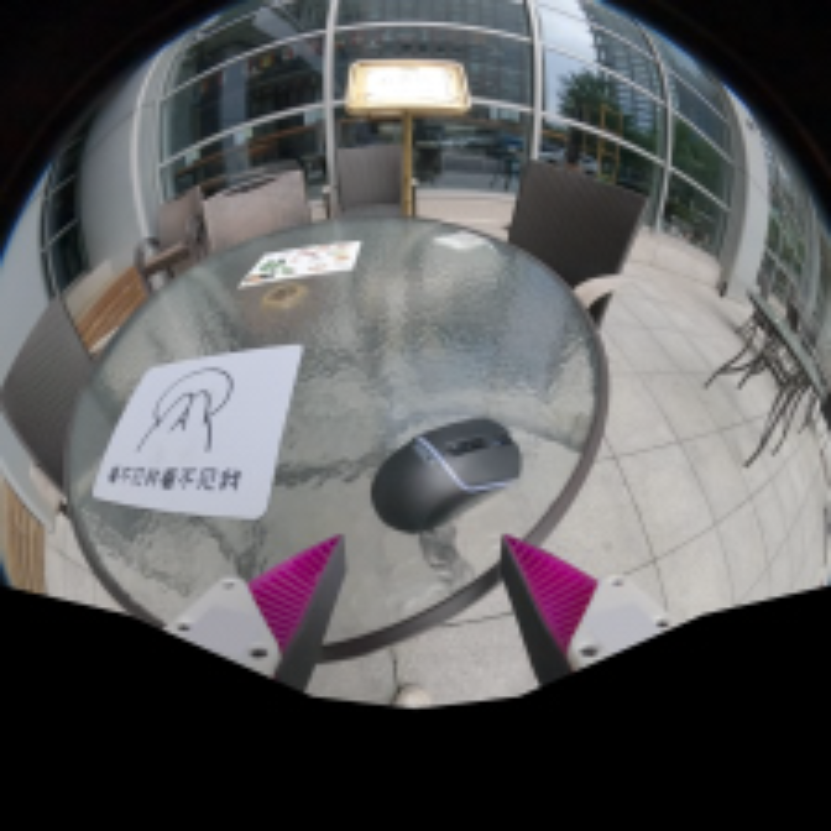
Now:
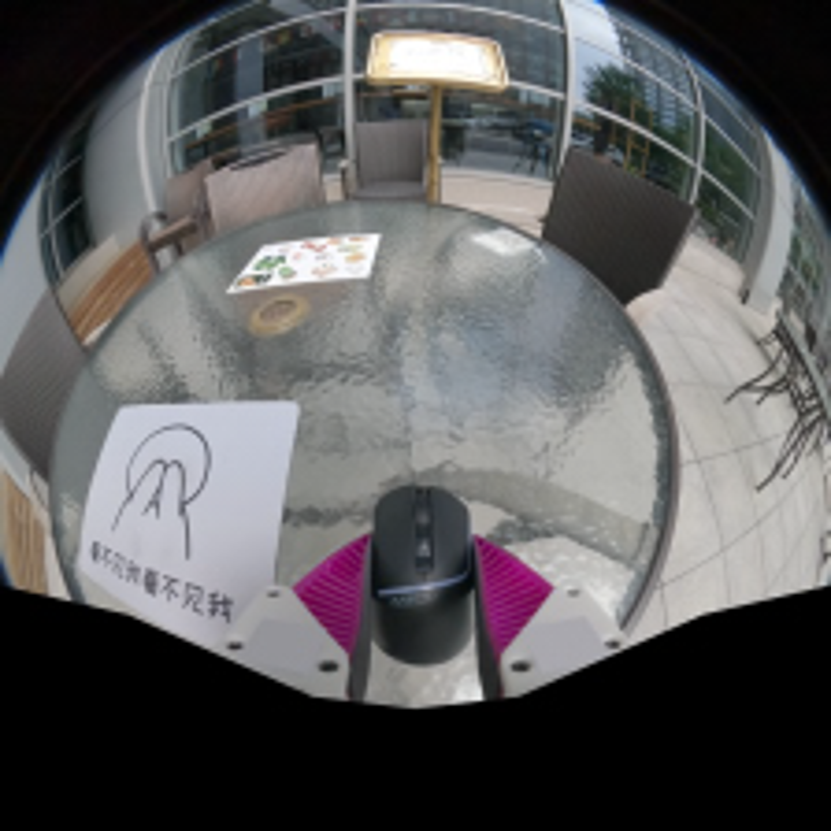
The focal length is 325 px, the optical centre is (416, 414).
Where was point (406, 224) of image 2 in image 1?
[381, 232]
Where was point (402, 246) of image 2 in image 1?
[378, 248]
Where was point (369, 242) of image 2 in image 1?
[352, 247]
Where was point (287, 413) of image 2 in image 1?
[293, 352]
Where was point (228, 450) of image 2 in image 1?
[247, 377]
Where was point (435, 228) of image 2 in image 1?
[411, 234]
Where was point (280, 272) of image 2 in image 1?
[281, 271]
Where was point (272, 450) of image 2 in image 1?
[282, 372]
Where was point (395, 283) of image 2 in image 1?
[372, 272]
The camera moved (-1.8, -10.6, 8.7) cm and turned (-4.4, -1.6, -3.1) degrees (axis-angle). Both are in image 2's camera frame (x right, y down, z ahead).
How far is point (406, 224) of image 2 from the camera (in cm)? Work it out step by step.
Same point in image 1: (381, 232)
Lens distortion: too large to triangulate
Depth ≈ 50.6 cm
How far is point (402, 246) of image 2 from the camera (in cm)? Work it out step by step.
Same point in image 1: (378, 248)
Lens distortion: too large to triangulate
Depth ≈ 44.7 cm
